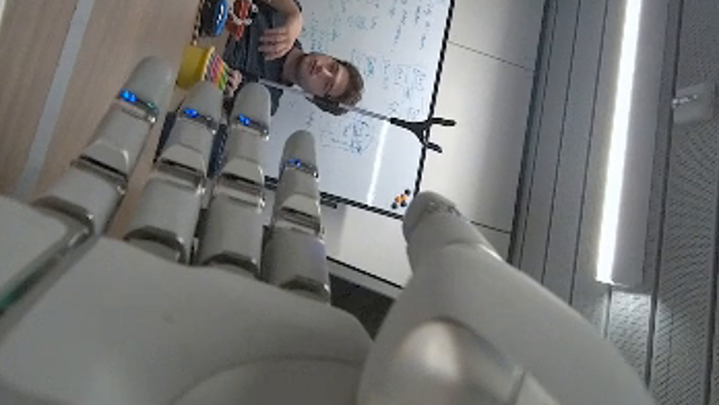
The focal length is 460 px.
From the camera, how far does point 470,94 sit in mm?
2469

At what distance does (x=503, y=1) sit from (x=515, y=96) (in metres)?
0.50

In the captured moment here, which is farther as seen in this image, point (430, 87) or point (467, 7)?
point (467, 7)

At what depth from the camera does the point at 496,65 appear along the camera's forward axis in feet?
8.24

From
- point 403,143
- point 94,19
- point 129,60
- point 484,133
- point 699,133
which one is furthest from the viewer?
point 484,133

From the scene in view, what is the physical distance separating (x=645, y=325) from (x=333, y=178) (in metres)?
1.22

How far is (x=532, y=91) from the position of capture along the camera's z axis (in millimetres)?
2555

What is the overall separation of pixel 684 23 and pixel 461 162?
103.7 cm

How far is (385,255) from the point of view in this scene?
92.28 inches

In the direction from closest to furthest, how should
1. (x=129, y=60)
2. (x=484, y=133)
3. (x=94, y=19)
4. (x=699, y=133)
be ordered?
(x=94, y=19), (x=129, y=60), (x=699, y=133), (x=484, y=133)

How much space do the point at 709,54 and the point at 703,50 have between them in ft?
0.10

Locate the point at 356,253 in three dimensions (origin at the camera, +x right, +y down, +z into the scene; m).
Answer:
(-0.028, 0.226, 2.311)

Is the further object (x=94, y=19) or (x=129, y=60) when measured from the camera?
(x=129, y=60)

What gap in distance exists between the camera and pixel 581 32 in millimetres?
2279

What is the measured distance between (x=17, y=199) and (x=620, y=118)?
6.532 feet

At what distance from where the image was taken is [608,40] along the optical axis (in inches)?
82.55

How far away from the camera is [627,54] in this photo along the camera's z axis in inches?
72.08

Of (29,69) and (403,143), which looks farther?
(403,143)

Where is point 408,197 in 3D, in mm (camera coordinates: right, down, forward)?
(207, -28, 2093)

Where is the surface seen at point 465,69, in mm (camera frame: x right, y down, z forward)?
(557, -667, 2468)

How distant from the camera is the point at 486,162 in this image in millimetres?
2474

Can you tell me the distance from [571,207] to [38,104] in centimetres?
221.0

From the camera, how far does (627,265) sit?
5.792 ft
